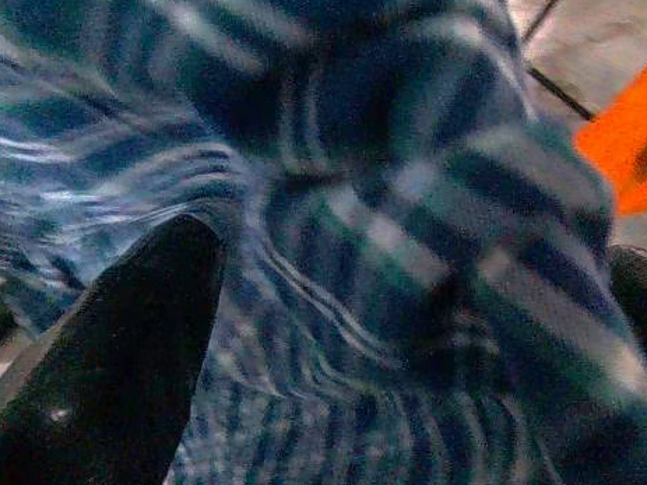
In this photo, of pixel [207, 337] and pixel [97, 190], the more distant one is pixel [97, 190].
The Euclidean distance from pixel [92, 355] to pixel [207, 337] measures 2.6 centimetres.
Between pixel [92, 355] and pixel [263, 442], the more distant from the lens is pixel [263, 442].
